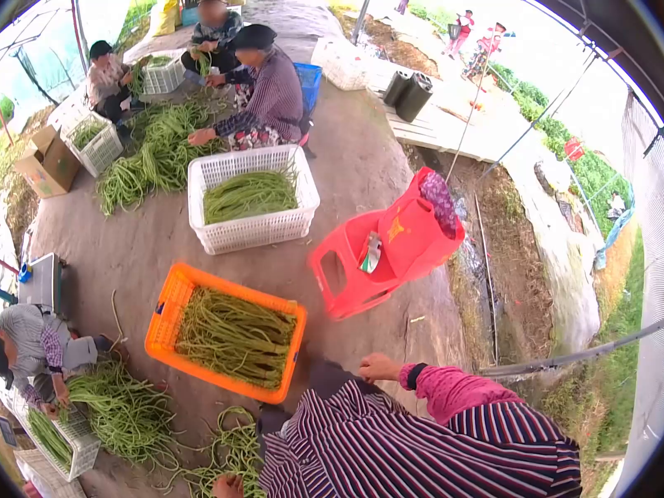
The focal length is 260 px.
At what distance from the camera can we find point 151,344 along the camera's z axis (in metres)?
0.810

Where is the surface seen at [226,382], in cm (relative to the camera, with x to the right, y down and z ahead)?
(-42.3, 54.3, 87.0)

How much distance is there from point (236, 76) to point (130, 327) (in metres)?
1.546

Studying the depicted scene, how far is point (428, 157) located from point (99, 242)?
10.752 feet

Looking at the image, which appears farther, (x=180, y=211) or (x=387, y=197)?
(x=387, y=197)

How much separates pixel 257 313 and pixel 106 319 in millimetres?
1019

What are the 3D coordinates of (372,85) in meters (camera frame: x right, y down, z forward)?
(0.430, -1.653, 2.181)

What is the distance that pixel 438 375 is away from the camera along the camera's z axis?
395 millimetres

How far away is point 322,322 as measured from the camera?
49.84 inches

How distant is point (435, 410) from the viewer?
1.236 feet

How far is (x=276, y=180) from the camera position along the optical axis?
1.384m

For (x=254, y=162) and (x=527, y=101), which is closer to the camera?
(x=254, y=162)

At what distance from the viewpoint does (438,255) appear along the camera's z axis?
76.5cm

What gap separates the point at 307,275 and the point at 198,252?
61.9 centimetres

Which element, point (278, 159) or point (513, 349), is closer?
point (278, 159)

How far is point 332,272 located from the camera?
138.5cm

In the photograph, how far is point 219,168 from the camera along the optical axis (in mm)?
1241

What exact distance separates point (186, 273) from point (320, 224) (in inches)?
30.68

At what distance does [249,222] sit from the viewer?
3.762ft

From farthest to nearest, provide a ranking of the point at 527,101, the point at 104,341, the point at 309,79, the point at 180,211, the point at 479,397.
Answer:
1. the point at 527,101
2. the point at 309,79
3. the point at 180,211
4. the point at 104,341
5. the point at 479,397

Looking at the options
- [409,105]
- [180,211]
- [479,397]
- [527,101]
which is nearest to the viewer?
[479,397]

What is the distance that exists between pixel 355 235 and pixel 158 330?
911 mm

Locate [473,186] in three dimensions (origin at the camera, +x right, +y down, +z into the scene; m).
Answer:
(1.691, -0.727, 2.651)
